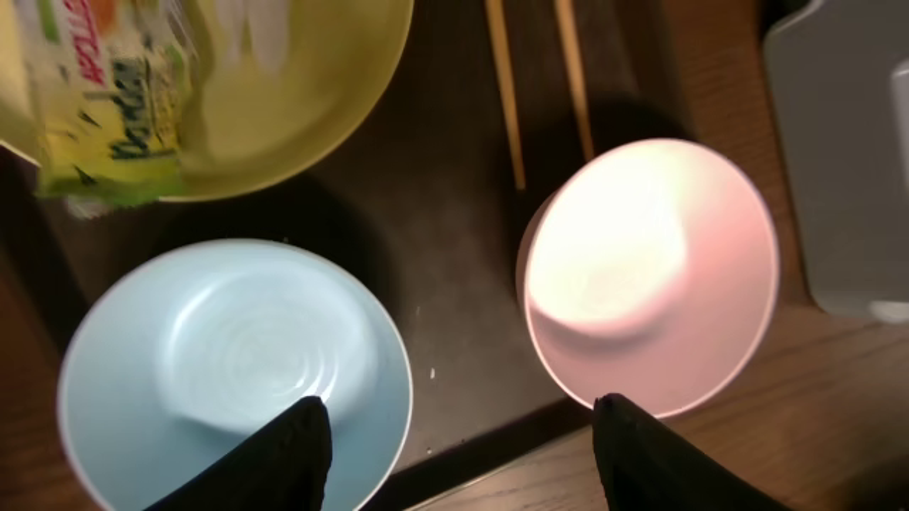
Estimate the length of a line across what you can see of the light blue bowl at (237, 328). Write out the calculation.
Actual size ≈ 12.2 cm
Opposite edges: (63, 373), (409, 376)
Apparent size = sqrt((409 - 63)^2 + (376 - 373)^2) = 346 px
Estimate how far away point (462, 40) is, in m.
0.216
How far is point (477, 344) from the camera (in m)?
0.232
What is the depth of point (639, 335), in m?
0.238
